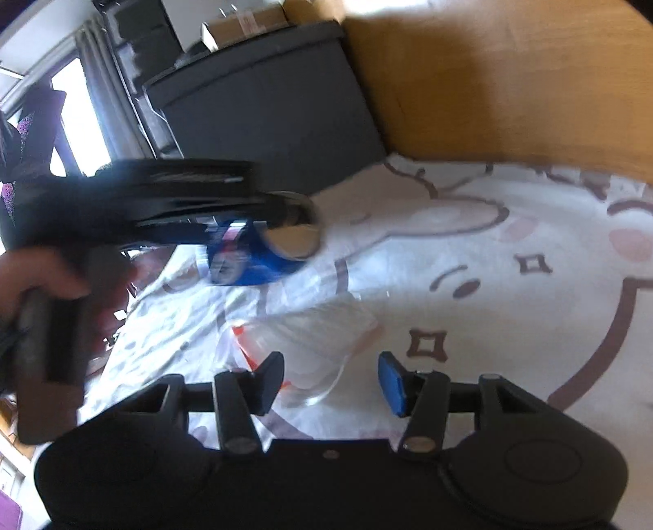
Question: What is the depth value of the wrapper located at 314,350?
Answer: 19.3 cm

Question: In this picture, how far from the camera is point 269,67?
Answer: 42.5 cm

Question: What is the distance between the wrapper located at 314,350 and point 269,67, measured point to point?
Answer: 49.2 cm

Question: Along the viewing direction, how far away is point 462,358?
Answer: 15.4 cm

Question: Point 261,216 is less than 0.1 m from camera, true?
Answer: No

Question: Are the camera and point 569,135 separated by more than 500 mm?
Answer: No

